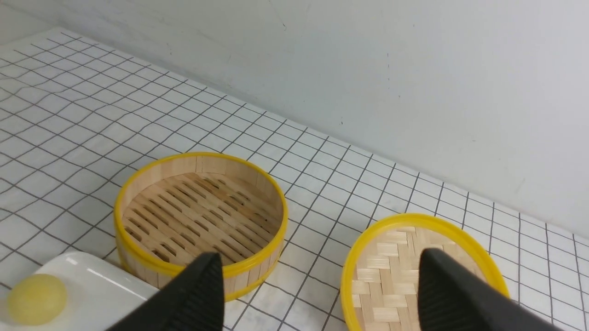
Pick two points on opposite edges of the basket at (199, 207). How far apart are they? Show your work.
Real size ~ 22.0 cm
Opposite edges: (114, 205), (284, 240)
Size in the image = sqrt((284 - 114)**2 + (240 - 205)**2) = 174 px
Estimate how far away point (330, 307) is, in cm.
54.9
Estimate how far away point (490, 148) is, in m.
0.742
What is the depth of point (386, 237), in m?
0.579
